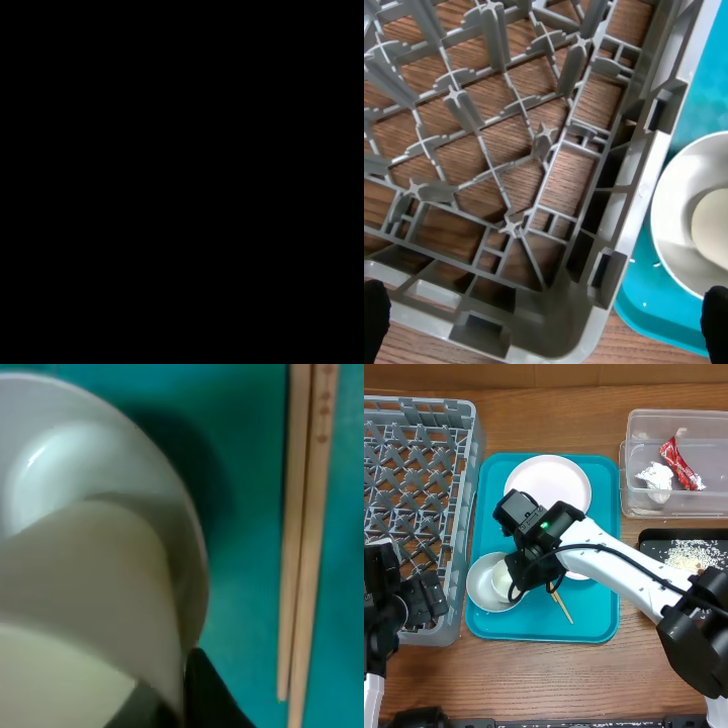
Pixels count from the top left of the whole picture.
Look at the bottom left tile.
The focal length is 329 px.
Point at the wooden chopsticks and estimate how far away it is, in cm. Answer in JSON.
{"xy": [303, 537], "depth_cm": 13.0}
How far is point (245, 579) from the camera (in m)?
0.14
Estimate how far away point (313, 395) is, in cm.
11.2
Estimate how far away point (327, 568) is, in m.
0.13
